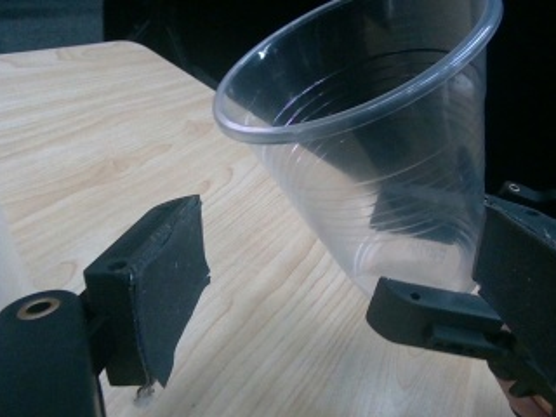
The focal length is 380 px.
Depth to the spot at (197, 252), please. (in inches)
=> 4.9 in
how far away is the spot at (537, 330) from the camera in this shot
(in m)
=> 0.087 m
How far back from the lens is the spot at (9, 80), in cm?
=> 36.6 cm
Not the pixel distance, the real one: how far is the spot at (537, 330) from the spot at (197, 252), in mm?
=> 98 mm
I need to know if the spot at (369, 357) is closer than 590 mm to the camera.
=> Yep
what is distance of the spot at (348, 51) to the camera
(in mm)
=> 96 mm
